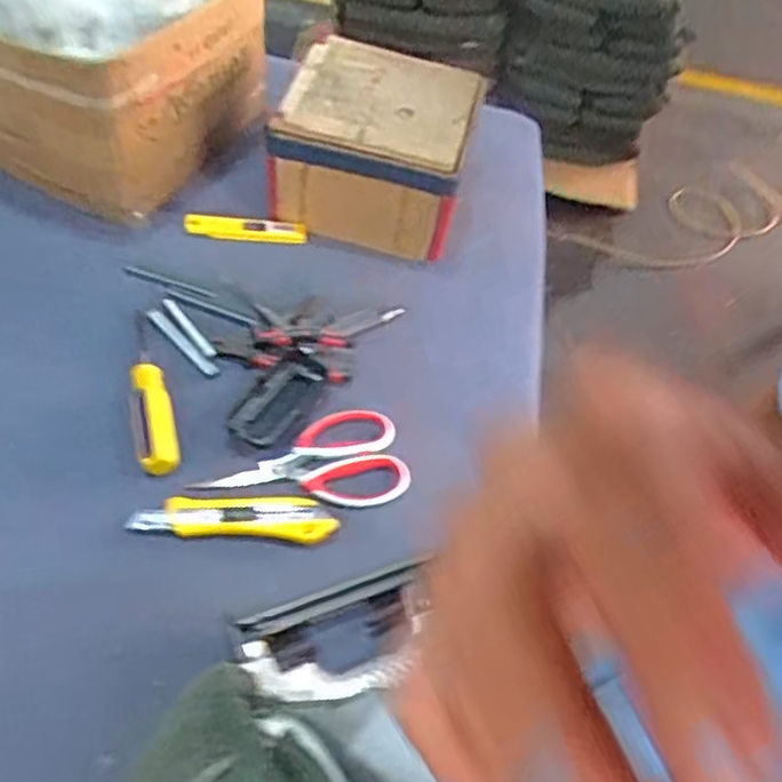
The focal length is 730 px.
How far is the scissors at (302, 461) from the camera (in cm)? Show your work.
Edges: (186, 486), (409, 486)
True size across the line of sight ≈ 20.3 cm
Size in the image = 409 − 186 = 223 px
Distance = focal length × true size / size in the image = 730 × 20.3 / 223 = 66.5 cm
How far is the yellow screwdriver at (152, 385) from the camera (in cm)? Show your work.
Edges: (137, 313), (161, 476)
True size across the line of sight ≈ 15.6 cm
Size in the image = √((161 − 137)² + (476 − 313)²) = 165 px
Distance = focal length × true size / size in the image = 730 × 15.6 / 165 = 69.0 cm
